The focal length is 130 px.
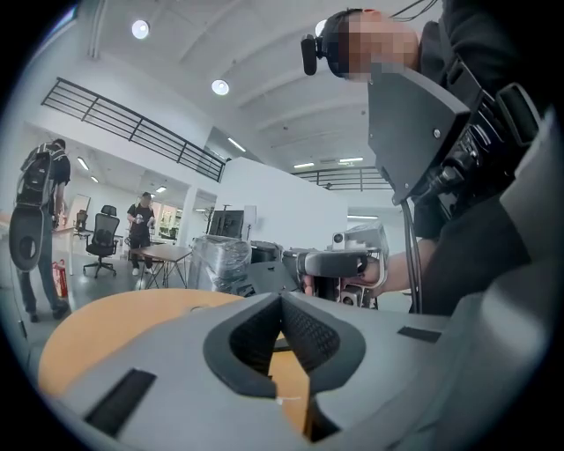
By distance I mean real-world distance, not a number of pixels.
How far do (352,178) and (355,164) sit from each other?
14.041ft

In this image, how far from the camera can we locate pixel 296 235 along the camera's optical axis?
3709mm

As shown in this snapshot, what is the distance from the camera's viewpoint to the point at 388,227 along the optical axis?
5178 mm

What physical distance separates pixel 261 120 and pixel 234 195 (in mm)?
5104

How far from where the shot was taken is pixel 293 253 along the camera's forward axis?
230.8 cm

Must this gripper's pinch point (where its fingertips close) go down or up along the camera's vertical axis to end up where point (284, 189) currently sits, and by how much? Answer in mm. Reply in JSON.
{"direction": "up", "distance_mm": 1098}

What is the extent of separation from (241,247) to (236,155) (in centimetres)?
886.2

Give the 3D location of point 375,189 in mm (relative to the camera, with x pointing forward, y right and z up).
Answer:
(4717, 3845, 1339)

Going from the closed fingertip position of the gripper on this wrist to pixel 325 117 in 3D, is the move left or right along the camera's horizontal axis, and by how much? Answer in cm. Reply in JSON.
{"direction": "right", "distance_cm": 227.8}

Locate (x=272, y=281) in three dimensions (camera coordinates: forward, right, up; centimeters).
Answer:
(148.4, -11.1, -69.8)

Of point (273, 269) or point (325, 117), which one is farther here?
point (325, 117)

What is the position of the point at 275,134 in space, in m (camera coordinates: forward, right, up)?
(7.642, -0.438, 5.692)

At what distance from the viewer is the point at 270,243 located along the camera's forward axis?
3.072m

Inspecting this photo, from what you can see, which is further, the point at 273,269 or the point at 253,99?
the point at 253,99

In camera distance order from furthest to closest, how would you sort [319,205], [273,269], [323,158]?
[323,158]
[319,205]
[273,269]

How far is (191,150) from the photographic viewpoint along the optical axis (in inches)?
187.66

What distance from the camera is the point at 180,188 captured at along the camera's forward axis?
16.975ft

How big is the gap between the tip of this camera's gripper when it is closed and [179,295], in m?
1.242

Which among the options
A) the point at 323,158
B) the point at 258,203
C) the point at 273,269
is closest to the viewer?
the point at 273,269

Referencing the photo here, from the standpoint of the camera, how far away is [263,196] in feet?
14.863

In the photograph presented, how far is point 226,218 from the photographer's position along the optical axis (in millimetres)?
4348

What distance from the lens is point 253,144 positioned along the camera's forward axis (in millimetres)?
7602

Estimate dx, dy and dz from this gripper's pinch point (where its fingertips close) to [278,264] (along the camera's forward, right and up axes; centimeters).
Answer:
(174.2, -5.5, -55.6)

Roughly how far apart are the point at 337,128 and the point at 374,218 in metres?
5.265

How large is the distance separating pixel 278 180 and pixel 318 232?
2.219 meters

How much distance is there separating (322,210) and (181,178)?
17.873ft

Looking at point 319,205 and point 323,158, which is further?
point 323,158
